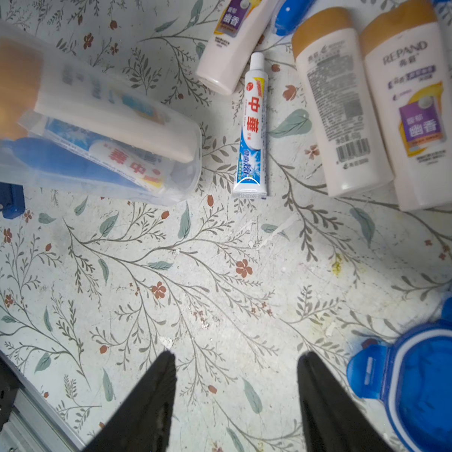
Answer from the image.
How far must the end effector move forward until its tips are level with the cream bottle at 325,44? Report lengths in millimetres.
The cream bottle at 325,44: 143 mm.

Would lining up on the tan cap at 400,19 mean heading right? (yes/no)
Yes.

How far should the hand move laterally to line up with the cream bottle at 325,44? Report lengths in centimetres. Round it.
6 cm to the right to line up with the cream bottle at 325,44.

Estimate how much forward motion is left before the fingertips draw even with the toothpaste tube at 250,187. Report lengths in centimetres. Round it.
13 cm from the fingertips.

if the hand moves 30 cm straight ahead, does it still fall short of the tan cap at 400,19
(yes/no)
No.

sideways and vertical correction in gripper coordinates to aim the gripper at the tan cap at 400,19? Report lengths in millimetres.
To center the tan cap at 400,19 on the tool axis, the gripper moves 98 mm to the right and 122 mm up.

